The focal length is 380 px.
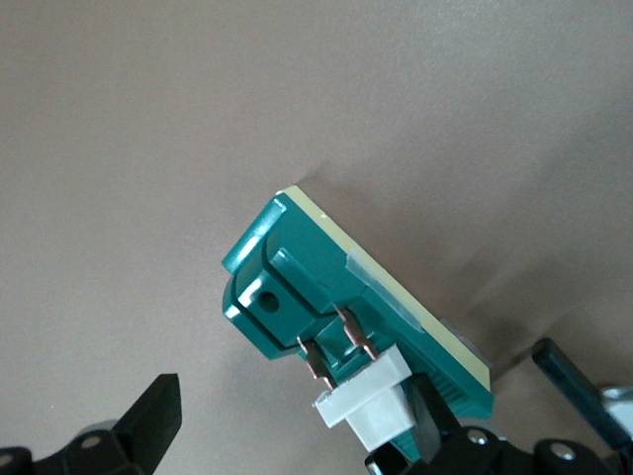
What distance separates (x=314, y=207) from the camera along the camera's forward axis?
0.541 feet

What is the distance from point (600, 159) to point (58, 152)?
25.7 cm

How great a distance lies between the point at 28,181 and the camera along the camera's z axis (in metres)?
0.223

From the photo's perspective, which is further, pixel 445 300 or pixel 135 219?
pixel 135 219

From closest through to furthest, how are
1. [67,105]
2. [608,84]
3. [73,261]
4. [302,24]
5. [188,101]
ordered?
[608,84], [302,24], [188,101], [67,105], [73,261]

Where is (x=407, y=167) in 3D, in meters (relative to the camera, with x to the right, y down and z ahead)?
(0.036, -0.029, 0.156)

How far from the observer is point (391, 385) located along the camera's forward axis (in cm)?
13.6

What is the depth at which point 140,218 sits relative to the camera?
20.3 centimetres

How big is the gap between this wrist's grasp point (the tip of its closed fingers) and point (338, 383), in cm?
2.5

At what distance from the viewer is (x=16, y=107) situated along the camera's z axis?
0.212m

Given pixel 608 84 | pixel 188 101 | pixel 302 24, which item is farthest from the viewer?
pixel 188 101

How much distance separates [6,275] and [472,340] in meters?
0.287

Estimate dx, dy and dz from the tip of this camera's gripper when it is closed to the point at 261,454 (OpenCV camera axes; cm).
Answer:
(-2.2, 6.5, 5.6)

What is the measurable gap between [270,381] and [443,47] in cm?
17.5

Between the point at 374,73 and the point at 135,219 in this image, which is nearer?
the point at 374,73

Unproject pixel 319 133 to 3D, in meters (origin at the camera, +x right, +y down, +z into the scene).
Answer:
(0.000, -0.045, 0.164)

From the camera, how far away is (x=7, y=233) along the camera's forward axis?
0.240 m

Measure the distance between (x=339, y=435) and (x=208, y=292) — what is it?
102 mm

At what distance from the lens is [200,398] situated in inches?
8.74

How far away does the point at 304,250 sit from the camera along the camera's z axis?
138 millimetres

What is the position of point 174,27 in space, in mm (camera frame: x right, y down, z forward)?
(-66, -97, 173)

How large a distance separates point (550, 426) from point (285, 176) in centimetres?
15.9

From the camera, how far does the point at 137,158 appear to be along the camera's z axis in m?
0.195

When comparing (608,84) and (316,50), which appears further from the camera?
(316,50)

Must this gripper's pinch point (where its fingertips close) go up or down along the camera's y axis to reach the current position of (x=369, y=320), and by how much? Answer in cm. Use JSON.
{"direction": "up", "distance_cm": 3.0}

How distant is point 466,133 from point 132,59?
6.23 inches

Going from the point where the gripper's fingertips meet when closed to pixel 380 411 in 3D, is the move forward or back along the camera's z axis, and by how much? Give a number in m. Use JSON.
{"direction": "back", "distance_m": 0.023}
